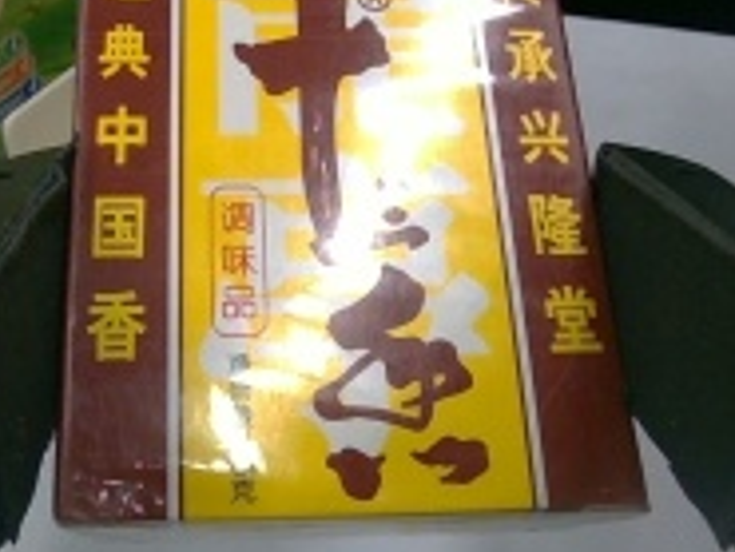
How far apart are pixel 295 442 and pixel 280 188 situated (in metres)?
0.026

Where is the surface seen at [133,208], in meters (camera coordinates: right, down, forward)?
(-0.024, -0.007, 0.086)

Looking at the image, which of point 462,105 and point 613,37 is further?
point 613,37

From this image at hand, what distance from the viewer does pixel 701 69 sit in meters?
0.343

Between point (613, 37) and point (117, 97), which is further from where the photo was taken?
point (613, 37)

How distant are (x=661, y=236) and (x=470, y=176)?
0.020 meters

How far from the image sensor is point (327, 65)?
93mm

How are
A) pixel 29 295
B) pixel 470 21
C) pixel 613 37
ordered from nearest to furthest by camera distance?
pixel 29 295
pixel 470 21
pixel 613 37

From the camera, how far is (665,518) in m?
0.196

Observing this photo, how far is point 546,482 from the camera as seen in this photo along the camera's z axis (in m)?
0.084

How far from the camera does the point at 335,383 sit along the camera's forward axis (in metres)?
0.084

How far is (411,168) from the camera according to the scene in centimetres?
9.2

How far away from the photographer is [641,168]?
0.308ft

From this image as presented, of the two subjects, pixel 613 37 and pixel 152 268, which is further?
pixel 613 37

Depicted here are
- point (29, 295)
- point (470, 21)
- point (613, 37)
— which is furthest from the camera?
point (613, 37)

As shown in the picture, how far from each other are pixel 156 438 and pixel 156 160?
0.028 meters

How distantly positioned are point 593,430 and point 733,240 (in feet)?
0.073

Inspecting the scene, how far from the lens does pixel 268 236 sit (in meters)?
0.087

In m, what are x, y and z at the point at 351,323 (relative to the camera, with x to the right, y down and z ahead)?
(-0.002, 0.005, 0.086)

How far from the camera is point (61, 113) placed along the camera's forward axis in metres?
0.219

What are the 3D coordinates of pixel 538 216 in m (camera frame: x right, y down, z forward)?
(0.018, -0.006, 0.093)

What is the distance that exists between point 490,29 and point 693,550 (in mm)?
137

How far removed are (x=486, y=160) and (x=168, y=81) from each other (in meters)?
0.035
